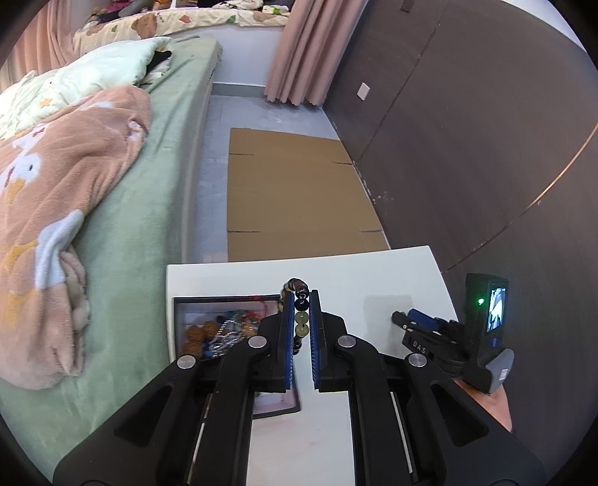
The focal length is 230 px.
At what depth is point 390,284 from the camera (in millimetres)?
337

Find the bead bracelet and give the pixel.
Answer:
(300, 315)

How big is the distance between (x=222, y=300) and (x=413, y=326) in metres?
0.22

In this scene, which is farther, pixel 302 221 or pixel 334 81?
pixel 334 81

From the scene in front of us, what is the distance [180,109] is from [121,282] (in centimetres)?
44.2

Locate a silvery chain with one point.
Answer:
(220, 337)

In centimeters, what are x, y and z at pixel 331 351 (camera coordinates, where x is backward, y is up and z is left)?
(-7.8, -4.2, -1.2)

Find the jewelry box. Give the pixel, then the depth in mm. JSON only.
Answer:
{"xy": [224, 299], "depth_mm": 201}

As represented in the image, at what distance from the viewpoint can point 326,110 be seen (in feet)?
5.01

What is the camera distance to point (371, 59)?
3.156 feet

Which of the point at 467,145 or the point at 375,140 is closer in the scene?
the point at 467,145

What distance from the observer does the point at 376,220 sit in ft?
3.52

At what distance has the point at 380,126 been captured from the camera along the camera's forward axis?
3.313 feet

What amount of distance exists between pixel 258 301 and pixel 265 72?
1.62 metres

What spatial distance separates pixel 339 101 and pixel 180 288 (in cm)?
154.6

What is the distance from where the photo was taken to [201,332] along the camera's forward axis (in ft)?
0.66

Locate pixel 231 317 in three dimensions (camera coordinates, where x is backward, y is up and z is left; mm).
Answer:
(-221, -81, 69)

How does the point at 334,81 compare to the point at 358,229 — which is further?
the point at 334,81

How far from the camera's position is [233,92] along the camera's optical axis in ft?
4.42

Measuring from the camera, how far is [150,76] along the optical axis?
456mm
